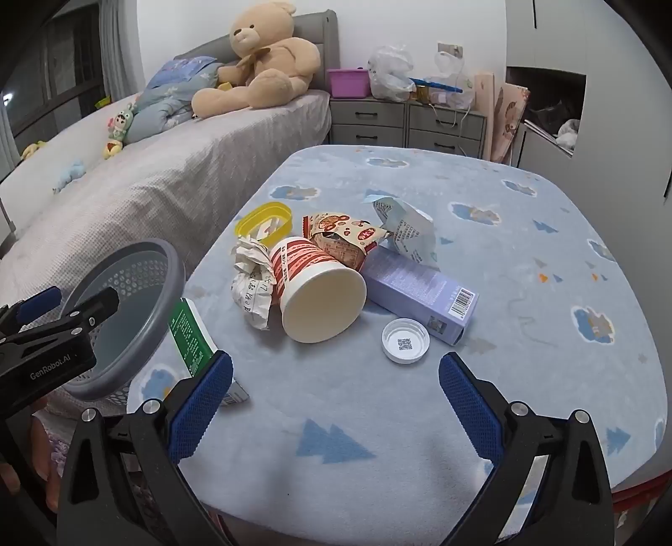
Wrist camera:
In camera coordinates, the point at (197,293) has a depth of 10.5 inches.
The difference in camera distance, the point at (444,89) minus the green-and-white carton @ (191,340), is 35.3 inches.
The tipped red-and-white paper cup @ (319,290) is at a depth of 7.4 inches.
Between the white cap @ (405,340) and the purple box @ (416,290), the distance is 1.8 inches.
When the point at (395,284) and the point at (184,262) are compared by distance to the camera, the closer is the point at (395,284).
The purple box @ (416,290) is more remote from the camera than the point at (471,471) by 3.2 inches.
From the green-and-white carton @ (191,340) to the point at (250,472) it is 4.3 inches.
